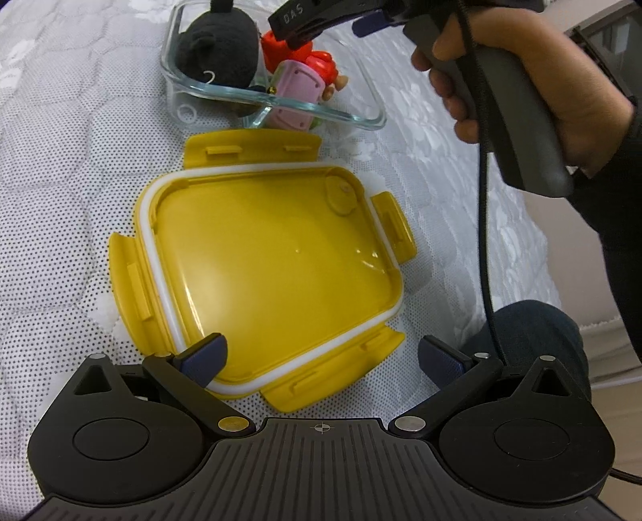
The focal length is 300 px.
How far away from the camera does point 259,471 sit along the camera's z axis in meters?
0.05

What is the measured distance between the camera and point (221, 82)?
0.17 m

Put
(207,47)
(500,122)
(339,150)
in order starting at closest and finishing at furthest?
(500,122)
(207,47)
(339,150)

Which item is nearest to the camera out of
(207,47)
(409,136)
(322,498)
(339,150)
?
(322,498)

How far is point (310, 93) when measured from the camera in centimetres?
22.2

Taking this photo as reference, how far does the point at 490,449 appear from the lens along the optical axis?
4.6 centimetres

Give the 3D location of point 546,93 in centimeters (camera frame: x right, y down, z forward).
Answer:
(9.7, -7.4, 8.6)

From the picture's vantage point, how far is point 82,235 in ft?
0.42

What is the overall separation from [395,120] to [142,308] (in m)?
0.38

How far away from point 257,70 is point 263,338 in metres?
0.20

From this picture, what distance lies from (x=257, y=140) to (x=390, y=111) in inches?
10.09

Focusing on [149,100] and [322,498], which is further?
[149,100]

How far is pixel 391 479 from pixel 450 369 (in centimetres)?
7.4

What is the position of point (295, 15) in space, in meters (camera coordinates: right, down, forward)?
(-0.014, -0.138, 0.122)

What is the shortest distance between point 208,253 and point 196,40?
0.495 ft

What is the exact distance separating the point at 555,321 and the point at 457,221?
0.644 ft

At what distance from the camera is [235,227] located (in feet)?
0.60

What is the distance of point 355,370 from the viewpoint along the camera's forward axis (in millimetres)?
192

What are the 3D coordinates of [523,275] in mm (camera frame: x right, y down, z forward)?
(394, 19, 489)

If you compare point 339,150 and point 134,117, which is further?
point 339,150

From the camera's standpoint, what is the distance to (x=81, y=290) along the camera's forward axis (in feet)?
0.39

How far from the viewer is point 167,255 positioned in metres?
0.15

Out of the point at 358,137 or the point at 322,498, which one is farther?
the point at 358,137
